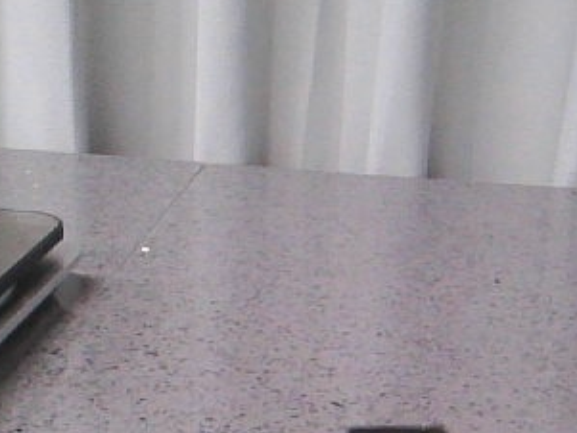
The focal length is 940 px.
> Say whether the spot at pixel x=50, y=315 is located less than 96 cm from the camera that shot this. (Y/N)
Y.
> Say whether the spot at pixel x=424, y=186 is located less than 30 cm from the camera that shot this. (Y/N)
N.
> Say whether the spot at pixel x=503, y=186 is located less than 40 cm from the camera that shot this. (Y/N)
N.
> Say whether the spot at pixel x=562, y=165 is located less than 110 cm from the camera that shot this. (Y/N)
Y.
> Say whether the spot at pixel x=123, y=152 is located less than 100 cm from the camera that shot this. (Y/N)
Y.
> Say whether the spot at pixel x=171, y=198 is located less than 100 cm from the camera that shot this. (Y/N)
Y.
